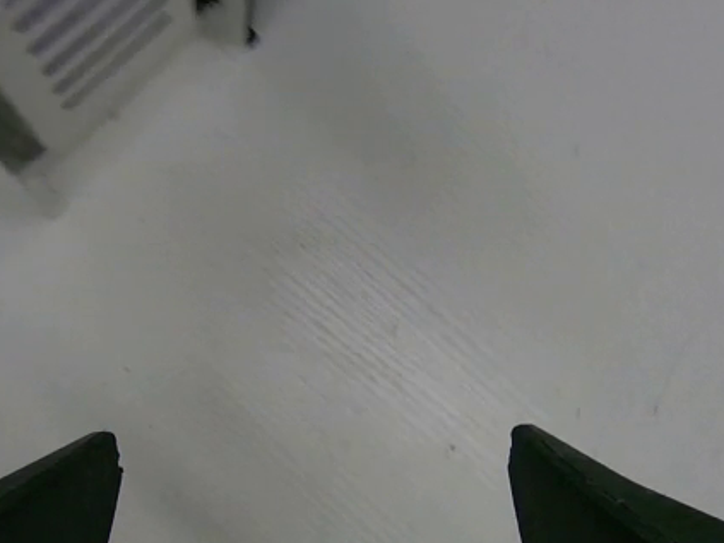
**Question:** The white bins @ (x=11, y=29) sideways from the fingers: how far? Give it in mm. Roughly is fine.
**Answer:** left by 79

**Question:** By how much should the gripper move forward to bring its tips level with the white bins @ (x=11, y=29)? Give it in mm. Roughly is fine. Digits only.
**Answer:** 96

